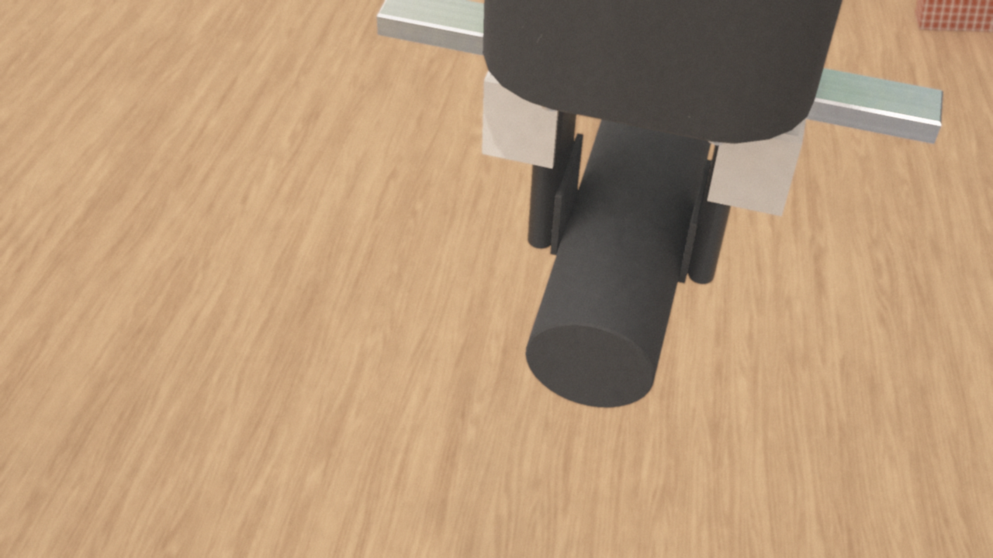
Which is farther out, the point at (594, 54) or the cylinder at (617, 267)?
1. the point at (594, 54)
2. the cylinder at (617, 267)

2.

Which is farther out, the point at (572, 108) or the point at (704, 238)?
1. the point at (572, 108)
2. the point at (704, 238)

2.

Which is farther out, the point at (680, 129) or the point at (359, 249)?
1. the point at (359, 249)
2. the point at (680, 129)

1.

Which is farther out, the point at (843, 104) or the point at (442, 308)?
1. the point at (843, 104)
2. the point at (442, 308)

2.

